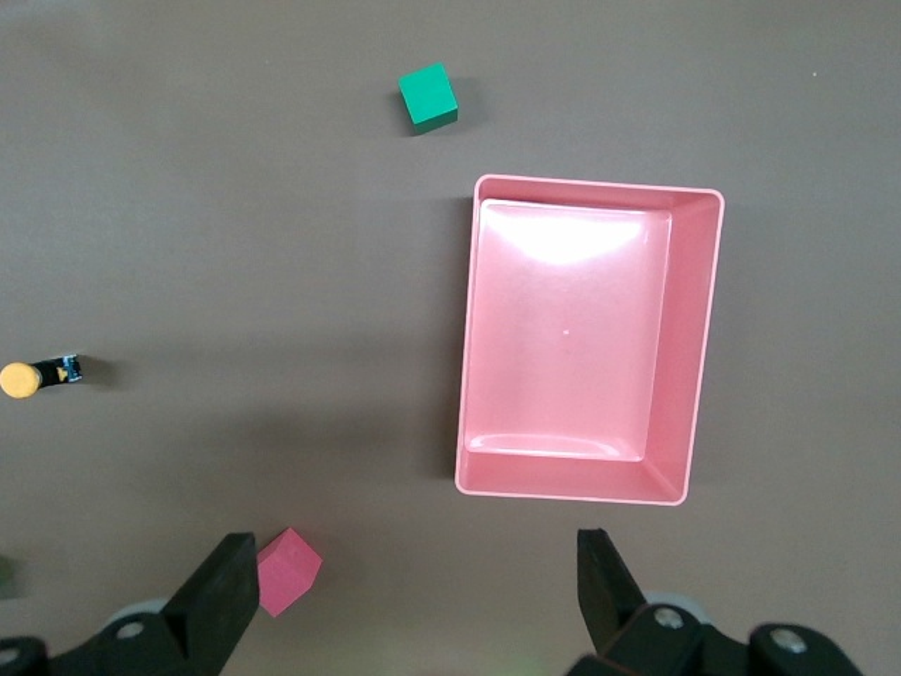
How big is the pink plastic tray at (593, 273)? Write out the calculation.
Physical size: about 32.8 cm
Opposite edges: (579, 499), (600, 183)
Size in pixels = sqrt((600 - 579)^2 + (499 - 183)^2) = 317 px
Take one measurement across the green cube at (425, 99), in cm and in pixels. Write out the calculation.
Physical size: about 4.8 cm
Opposite edges: (407, 106), (451, 90)
Size in pixels = sqrt((451 - 407)^2 + (106 - 90)^2) = 47 px
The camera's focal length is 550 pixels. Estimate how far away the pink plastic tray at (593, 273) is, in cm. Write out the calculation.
Distance from the camera = focal length * physical size / size in pixels = 550 * 32.8 / 317 = 56.9 cm
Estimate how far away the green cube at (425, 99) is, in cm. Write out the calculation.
Distance from the camera = focal length * physical size / size in pixels = 550 * 4.8 / 47 = 56.2 cm
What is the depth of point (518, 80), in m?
0.60
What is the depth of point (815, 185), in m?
0.62
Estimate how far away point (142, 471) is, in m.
0.67
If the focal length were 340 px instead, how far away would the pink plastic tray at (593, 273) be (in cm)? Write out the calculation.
Distance from the camera = focal length * physical size / size in pixels = 340 * 32.8 / 317 = 35.2 cm
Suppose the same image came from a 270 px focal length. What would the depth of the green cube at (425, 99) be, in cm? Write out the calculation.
Distance from the camera = focal length * physical size / size in pixels = 270 * 4.8 / 47 = 27.6 cm
